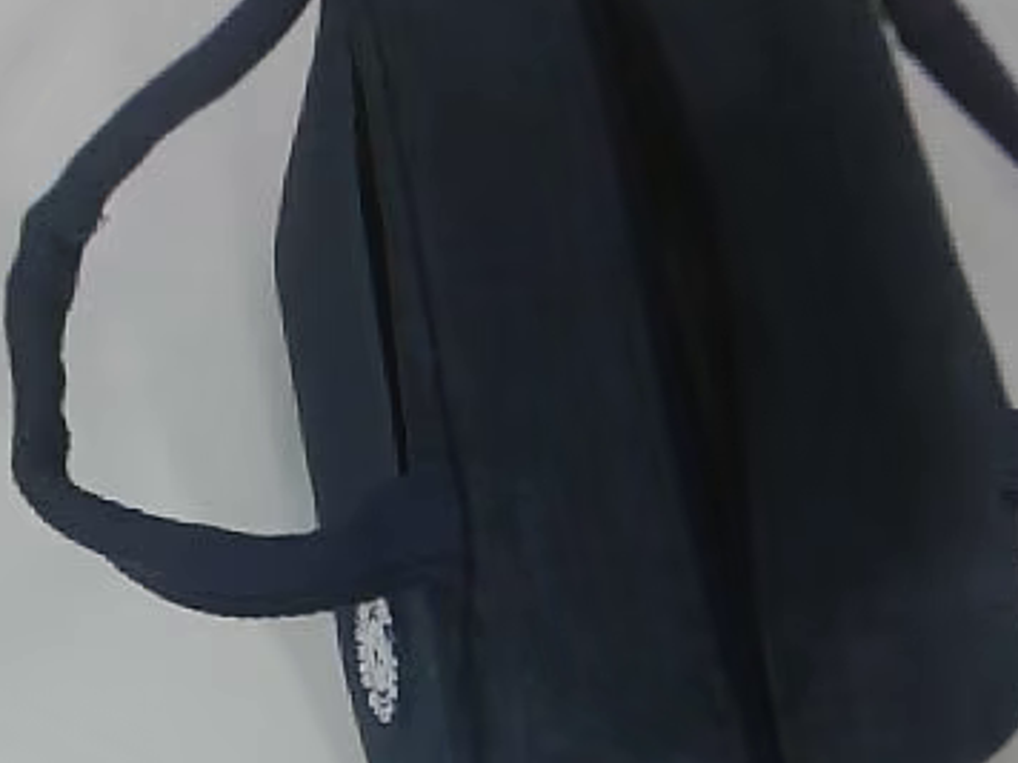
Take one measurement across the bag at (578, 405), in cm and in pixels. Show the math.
Actual size: about 24.1 cm
Edges: (341, 623), (980, 38)
Size in the image = sqrt((980 - 341)^2 + (623 - 38)^2) = 866 px
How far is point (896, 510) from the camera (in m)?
0.258
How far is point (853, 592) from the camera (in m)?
0.254
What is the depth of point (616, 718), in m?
0.246
